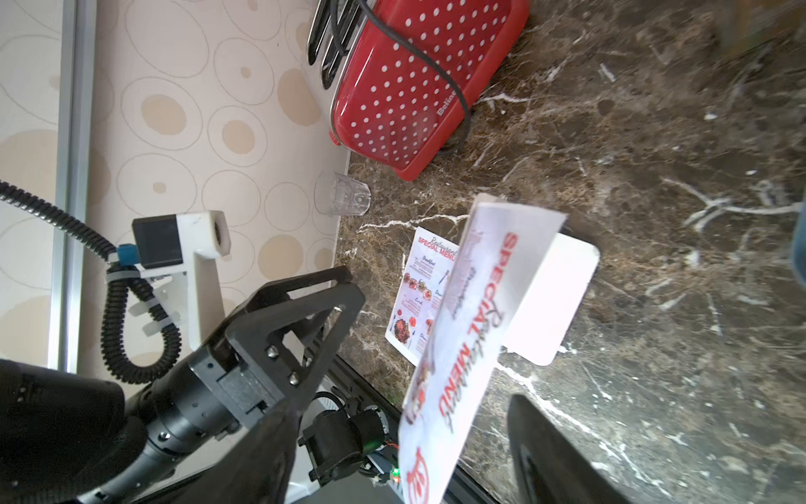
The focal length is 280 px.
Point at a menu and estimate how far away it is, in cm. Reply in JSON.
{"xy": [432, 256], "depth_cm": 46.8}
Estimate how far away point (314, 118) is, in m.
0.644
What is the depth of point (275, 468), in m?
0.080
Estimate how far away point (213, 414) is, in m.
0.187
